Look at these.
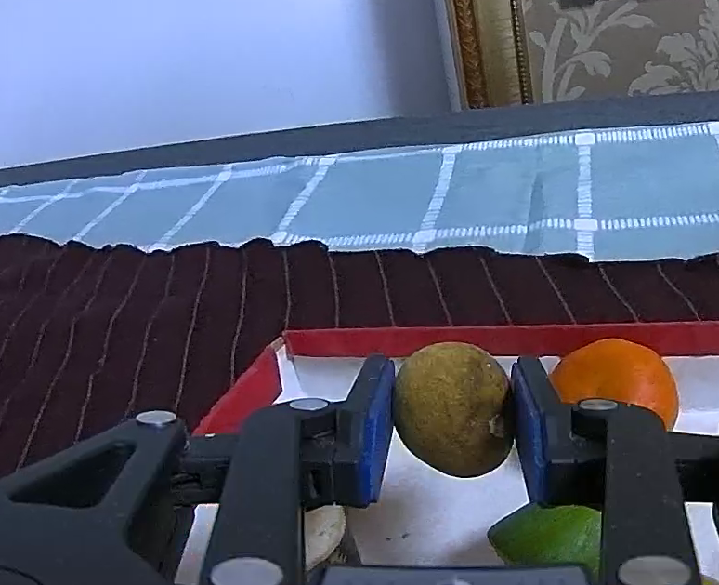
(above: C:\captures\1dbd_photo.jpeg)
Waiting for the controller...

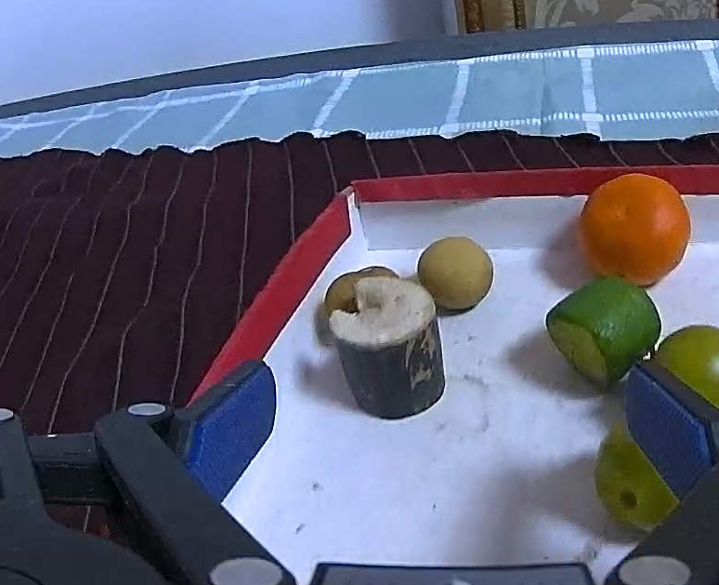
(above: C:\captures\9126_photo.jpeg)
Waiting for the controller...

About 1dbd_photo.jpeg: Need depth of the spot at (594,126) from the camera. approximately 46.1 cm
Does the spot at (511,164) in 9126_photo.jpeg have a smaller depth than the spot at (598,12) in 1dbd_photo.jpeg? yes
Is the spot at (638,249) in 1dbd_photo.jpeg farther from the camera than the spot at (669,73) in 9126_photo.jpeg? no
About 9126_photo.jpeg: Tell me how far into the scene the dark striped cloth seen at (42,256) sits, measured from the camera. approximately 37.8 cm
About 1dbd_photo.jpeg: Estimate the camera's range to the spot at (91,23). approximately 80.1 cm
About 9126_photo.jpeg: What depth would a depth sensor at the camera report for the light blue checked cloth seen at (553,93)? approximately 43.7 cm
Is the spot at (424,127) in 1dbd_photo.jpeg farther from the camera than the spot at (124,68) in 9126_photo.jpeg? no
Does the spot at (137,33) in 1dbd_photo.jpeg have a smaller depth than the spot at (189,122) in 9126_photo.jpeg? no
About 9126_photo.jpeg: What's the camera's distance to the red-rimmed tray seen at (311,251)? approximately 26.8 cm
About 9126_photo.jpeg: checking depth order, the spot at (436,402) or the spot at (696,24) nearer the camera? the spot at (436,402)
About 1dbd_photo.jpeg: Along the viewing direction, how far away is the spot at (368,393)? approximately 12.8 cm
